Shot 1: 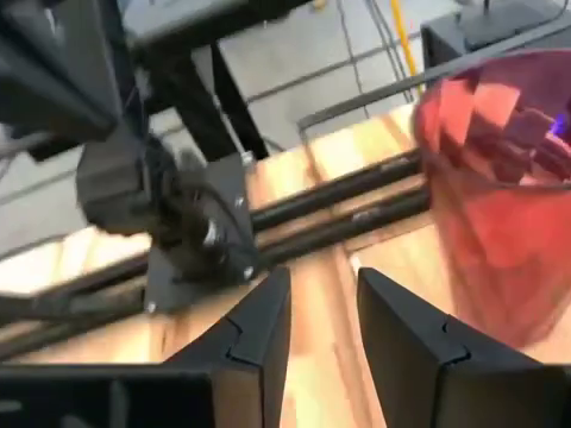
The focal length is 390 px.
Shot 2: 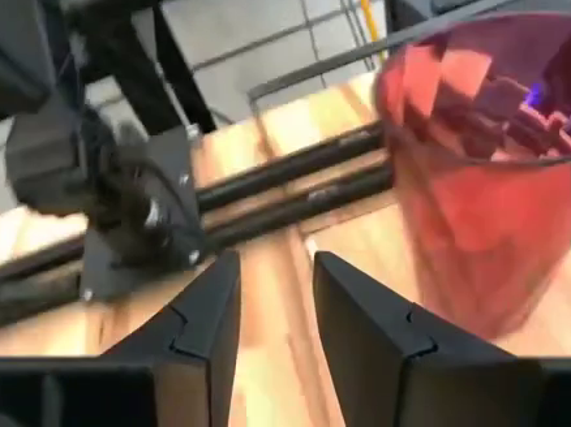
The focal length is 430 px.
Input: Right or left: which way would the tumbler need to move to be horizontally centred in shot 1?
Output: left
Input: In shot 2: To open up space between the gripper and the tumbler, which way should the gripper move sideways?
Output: left
